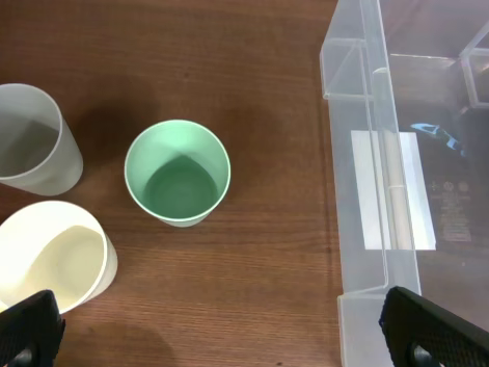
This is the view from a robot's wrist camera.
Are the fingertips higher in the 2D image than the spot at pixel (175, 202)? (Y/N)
N
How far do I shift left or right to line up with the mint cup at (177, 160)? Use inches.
left by 2
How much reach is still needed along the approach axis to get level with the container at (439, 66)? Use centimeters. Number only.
34
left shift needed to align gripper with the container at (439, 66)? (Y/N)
N
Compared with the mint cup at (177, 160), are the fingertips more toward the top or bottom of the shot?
bottom
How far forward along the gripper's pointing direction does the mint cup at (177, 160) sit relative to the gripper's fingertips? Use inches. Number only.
9
